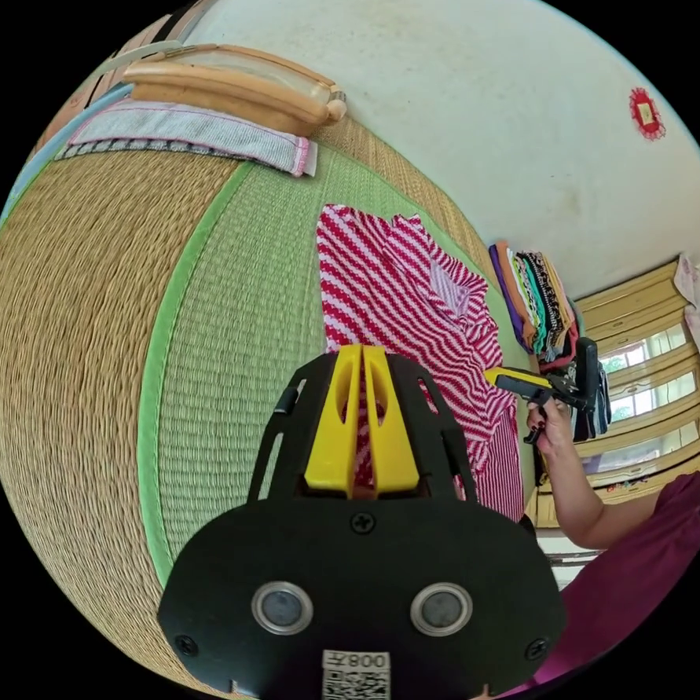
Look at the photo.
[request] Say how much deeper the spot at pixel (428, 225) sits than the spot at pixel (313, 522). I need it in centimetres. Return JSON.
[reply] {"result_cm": 49}
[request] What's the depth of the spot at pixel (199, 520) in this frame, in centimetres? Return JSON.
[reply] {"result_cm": 12}
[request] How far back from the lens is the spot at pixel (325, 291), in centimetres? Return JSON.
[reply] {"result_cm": 25}
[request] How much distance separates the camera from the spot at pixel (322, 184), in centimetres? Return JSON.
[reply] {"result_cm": 32}
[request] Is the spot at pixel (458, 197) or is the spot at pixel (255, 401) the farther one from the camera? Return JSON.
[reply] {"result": "spot at pixel (458, 197)"}
